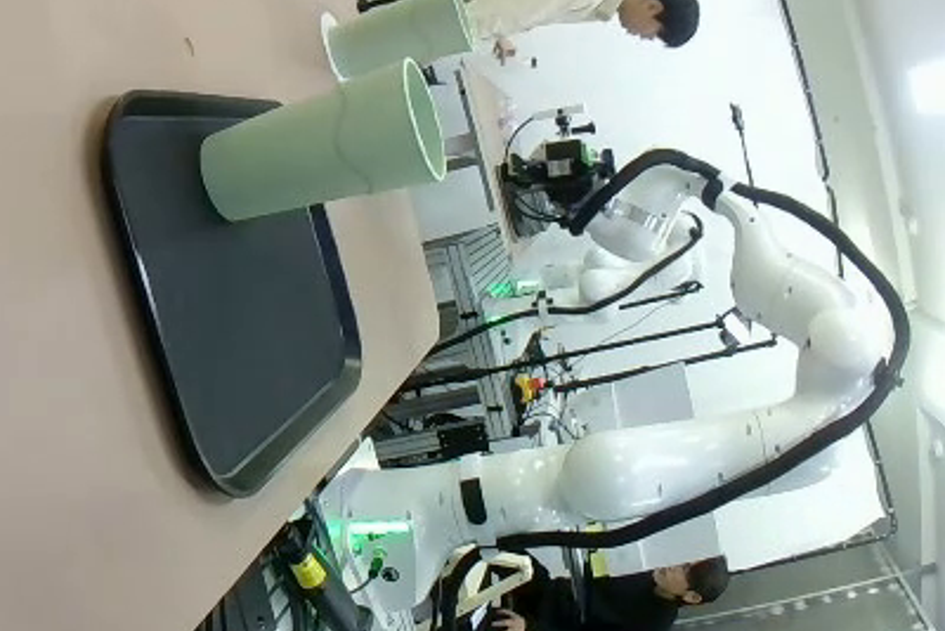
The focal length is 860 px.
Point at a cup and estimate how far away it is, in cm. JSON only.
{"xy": [369, 135], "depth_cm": 51.8}
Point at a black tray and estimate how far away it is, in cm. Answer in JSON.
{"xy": [249, 308], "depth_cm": 62.1}
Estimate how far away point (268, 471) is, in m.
0.576
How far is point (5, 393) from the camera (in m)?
0.352
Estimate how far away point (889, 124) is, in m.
3.292
